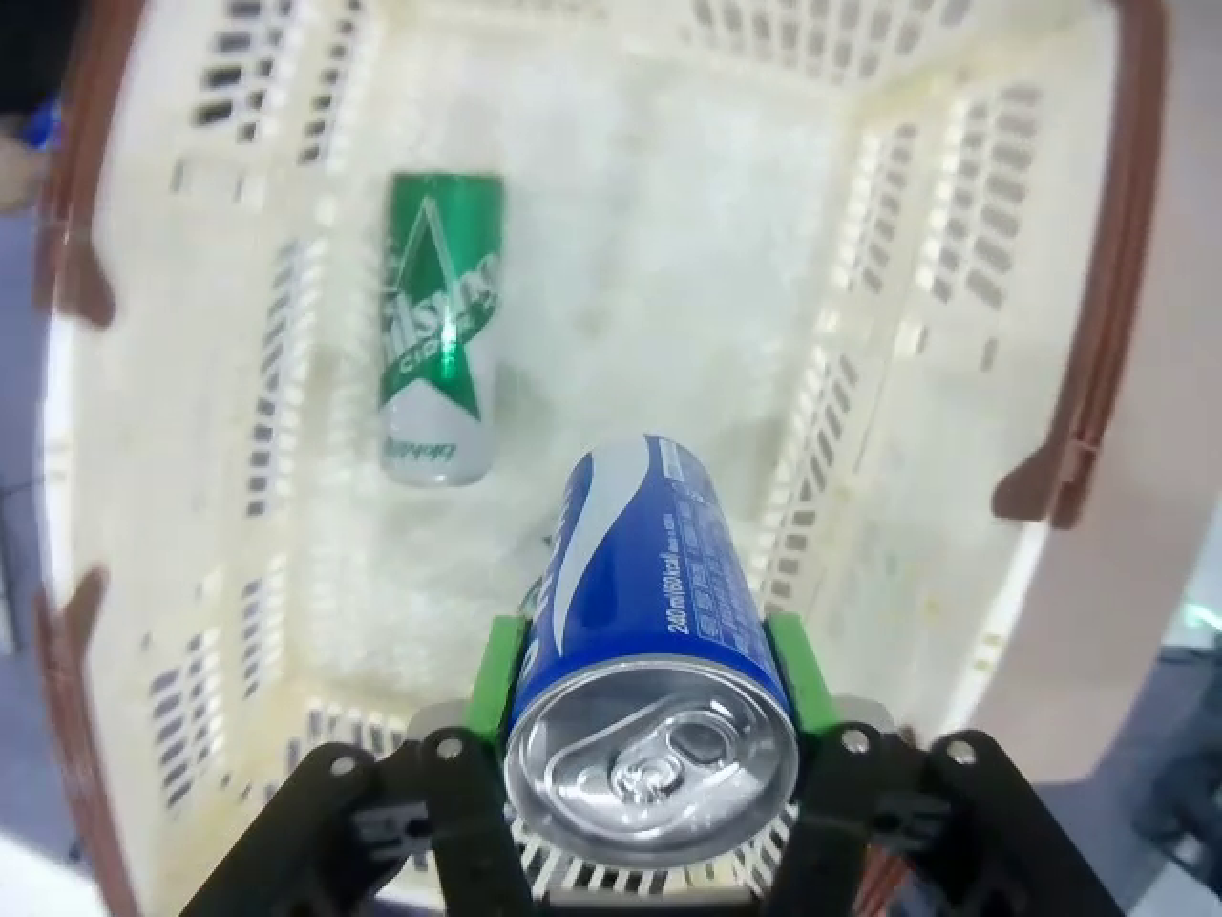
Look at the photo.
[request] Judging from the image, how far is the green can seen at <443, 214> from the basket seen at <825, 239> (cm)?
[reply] 18.0 centimeters.
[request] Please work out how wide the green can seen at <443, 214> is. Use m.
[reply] 0.047 meters.
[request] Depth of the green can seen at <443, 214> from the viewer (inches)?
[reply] 10.1 inches.
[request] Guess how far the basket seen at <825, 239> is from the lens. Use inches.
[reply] 12.3 inches.
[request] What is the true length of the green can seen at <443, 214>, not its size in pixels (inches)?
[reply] 5.0 inches.
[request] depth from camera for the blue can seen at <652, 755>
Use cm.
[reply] 11.1 centimeters.
